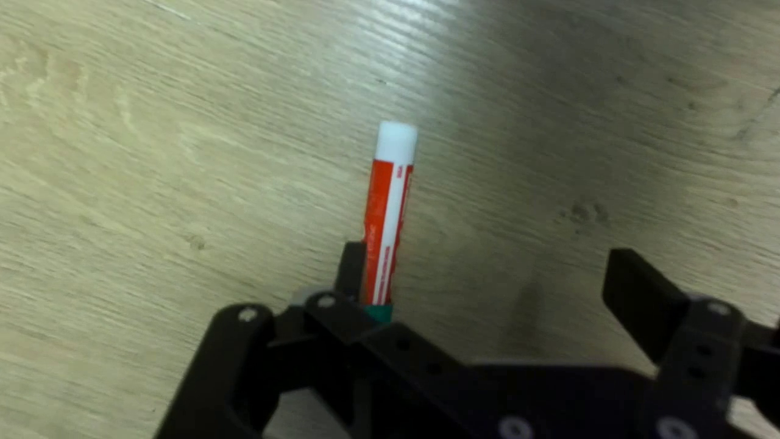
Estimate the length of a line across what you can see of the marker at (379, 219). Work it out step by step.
Actual size: about 1.7 cm
Edge pixels: (365, 218), (402, 223)
Size in the image = sqrt((402 - 365)^2 + (223 - 218)^2) = 37 px
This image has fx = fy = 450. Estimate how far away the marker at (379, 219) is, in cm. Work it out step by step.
Depth = focal length * actual size / size in the image = 450 * 1.7 / 37 = 20.7 cm
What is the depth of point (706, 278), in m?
0.214
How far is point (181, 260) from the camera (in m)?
0.214
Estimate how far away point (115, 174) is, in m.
0.208
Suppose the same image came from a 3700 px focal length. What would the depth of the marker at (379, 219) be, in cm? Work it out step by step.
Depth = focal length * actual size / size in the image = 3700 * 1.7 / 37 = 170.0 cm
